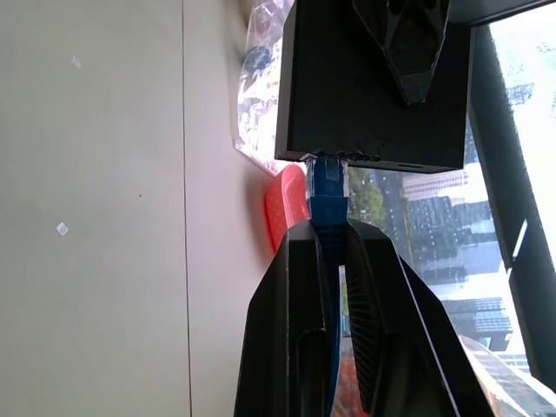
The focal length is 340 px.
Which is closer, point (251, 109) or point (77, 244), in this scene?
point (77, 244)

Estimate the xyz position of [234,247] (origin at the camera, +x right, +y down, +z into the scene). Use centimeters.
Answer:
(-4.3, 4.3, 37.7)

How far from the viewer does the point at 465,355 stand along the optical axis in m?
0.060

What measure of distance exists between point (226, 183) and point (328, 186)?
30.5 cm

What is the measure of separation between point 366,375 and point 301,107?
0.222ft

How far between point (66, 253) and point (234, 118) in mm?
317

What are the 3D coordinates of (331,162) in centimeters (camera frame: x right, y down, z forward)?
(1.6, -1.3, 9.8)

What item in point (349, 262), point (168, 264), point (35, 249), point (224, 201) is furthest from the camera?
point (224, 201)

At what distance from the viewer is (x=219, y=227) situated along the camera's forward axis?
353mm

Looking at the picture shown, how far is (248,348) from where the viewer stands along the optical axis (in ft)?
0.199

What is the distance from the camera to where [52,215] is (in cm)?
17.5

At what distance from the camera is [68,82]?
8.02 inches

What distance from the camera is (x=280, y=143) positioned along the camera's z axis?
10.6 cm

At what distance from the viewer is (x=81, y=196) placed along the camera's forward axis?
19.5cm

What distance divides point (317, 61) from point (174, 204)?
21.5cm

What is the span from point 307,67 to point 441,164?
0.053m

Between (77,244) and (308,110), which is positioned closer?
(308,110)

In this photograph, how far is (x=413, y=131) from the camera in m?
0.104

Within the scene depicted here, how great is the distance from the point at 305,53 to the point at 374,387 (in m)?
0.084

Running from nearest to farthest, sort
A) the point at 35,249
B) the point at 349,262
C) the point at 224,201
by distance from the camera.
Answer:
the point at 349,262, the point at 35,249, the point at 224,201

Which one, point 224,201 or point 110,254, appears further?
point 224,201

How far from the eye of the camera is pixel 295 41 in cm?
9.6

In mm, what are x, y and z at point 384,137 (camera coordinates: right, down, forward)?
(33, -21, 101)
